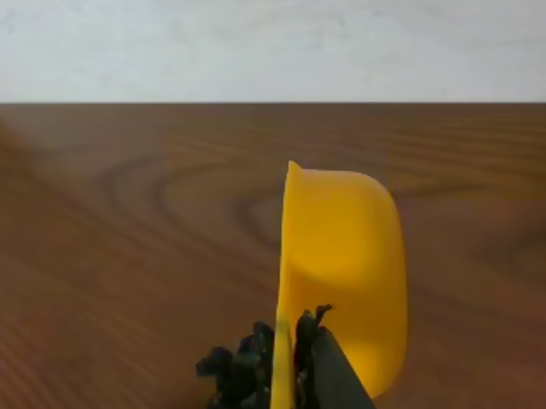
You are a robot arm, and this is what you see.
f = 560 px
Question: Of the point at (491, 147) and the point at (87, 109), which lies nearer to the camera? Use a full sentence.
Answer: Of the point at (491, 147) and the point at (87, 109), the lower depth value goes to the point at (491, 147).

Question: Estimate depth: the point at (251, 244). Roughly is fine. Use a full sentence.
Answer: The estimated depth of the point at (251, 244) from the camera is 40 centimeters.

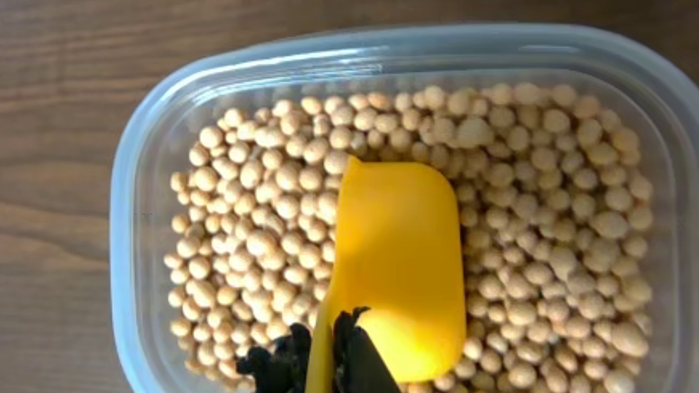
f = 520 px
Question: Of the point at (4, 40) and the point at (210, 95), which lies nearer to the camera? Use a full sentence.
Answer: Of the point at (4, 40) and the point at (210, 95), the lower depth value goes to the point at (210, 95).

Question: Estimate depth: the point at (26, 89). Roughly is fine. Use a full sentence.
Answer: The estimated depth of the point at (26, 89) from the camera is 24 centimeters.

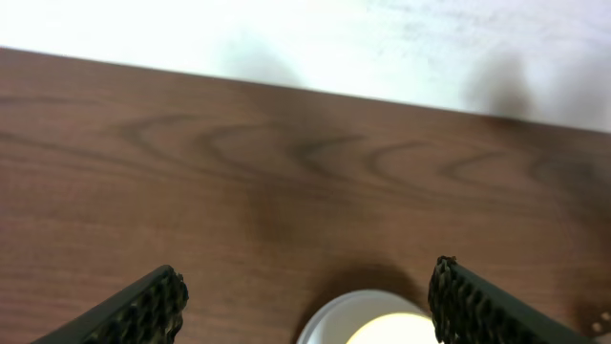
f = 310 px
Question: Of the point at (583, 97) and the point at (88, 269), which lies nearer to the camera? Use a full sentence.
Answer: Of the point at (583, 97) and the point at (88, 269), the lower depth value goes to the point at (88, 269).

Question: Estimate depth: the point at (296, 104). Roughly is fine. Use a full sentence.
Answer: The estimated depth of the point at (296, 104) from the camera is 41 centimeters.

